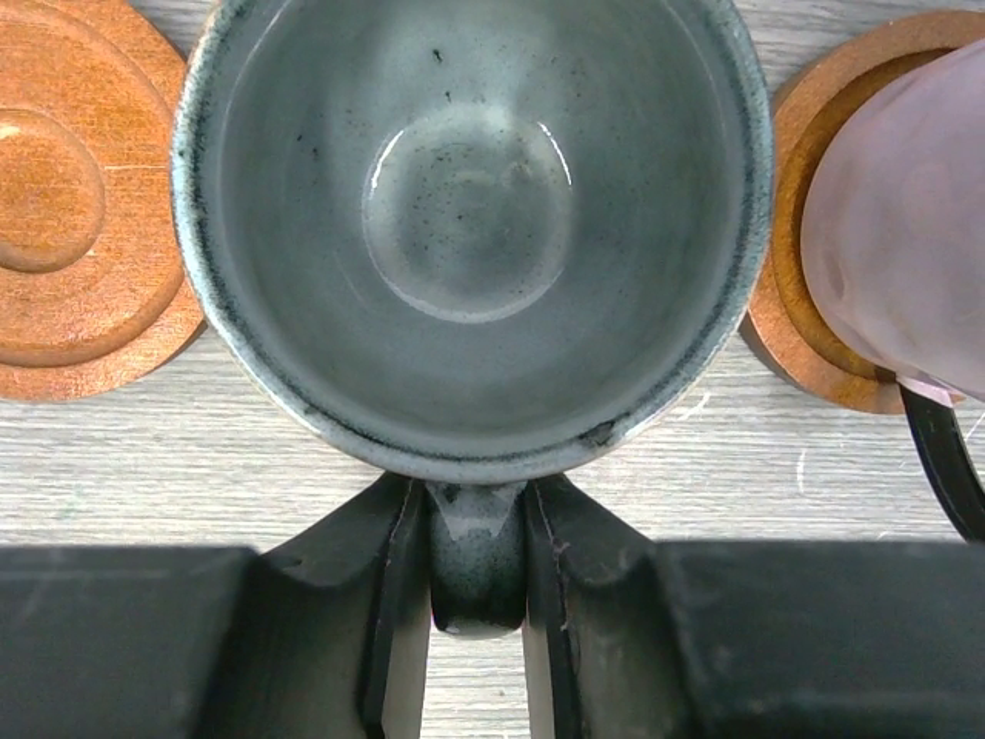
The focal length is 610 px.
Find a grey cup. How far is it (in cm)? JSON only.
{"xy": [473, 222], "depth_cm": 11.4}
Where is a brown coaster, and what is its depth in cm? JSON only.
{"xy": [97, 300], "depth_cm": 16.0}
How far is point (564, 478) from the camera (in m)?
0.111
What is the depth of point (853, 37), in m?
0.166
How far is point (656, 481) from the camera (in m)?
0.192
